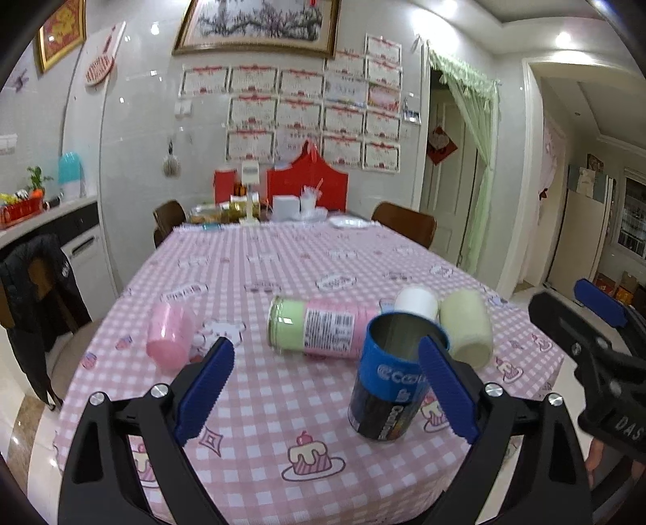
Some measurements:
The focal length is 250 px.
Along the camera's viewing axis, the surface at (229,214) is 95.9 centimeters out.
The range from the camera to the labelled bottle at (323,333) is 27.8 centimeters.
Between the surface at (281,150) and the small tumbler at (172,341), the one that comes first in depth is the small tumbler at (172,341).
